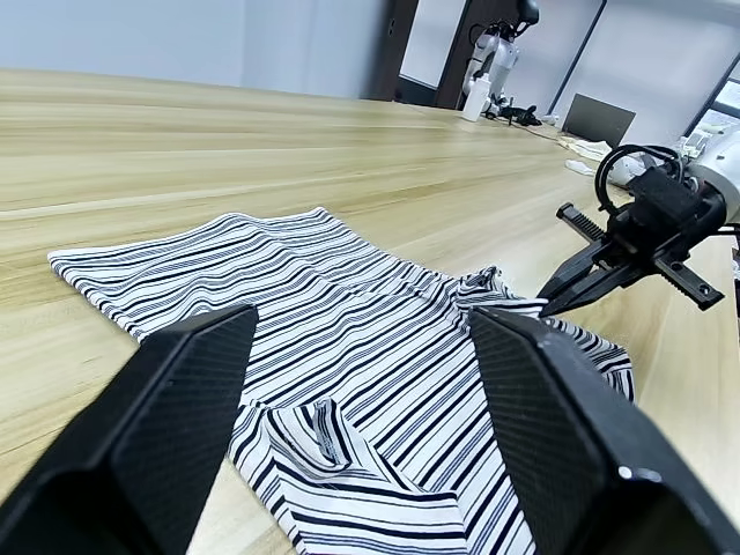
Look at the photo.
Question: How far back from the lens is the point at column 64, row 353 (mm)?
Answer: 224 mm

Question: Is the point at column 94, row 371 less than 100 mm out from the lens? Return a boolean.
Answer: false

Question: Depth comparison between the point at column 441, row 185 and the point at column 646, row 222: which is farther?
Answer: the point at column 441, row 185

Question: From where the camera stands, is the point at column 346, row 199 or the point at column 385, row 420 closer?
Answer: the point at column 385, row 420

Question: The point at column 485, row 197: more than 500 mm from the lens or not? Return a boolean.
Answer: true

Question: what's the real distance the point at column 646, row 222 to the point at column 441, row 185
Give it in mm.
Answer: 468 mm

